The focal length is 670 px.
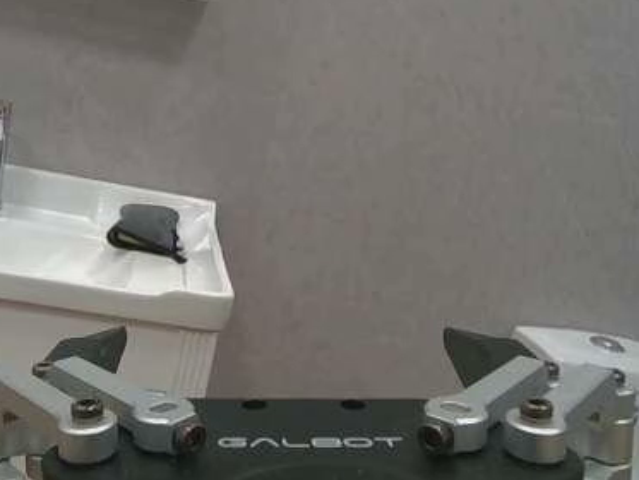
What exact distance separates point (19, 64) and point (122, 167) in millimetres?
257

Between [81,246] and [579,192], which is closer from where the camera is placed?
[81,246]

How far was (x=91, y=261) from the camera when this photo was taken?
3.523 ft

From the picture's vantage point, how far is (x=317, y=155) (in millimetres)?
1266

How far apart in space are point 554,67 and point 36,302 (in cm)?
104.2

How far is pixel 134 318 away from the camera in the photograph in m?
0.785

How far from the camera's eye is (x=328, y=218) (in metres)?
1.303

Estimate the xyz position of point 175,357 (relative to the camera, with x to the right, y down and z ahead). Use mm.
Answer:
(-182, 147, 832)

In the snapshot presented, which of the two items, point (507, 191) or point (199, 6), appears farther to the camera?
point (507, 191)

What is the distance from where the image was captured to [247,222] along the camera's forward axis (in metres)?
1.276

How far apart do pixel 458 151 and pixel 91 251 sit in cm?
71.5

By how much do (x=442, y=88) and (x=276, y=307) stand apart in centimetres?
53.3

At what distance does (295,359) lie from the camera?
4.473 feet

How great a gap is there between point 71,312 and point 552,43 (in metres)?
1.019

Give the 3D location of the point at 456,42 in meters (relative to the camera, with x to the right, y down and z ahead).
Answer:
(0.257, -0.375, 1.257)

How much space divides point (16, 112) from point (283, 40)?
501mm

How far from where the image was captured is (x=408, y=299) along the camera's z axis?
54.18 inches

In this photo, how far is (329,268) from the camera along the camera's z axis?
1.329 metres

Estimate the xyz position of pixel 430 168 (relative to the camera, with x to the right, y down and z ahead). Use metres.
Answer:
(0.213, -0.140, 1.314)

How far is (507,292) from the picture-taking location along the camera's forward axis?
1.413 meters
